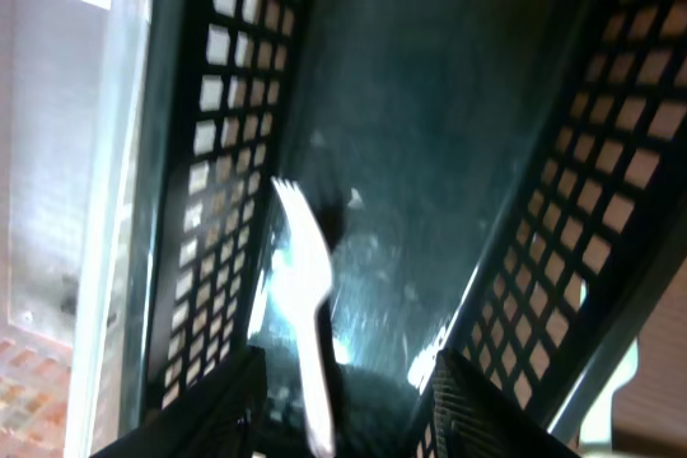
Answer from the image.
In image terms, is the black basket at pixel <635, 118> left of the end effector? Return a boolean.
false

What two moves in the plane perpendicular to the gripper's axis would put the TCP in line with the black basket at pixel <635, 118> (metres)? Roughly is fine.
right by 0.08 m, up by 0.05 m

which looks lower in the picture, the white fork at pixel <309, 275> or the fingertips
the fingertips

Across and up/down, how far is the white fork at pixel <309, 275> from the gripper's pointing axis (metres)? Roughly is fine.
left by 0.02 m, down by 0.03 m

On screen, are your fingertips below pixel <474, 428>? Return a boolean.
false

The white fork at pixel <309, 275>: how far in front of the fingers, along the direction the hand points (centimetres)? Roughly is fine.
about 10 cm

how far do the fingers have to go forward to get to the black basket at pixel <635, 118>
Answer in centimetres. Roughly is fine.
about 5 cm

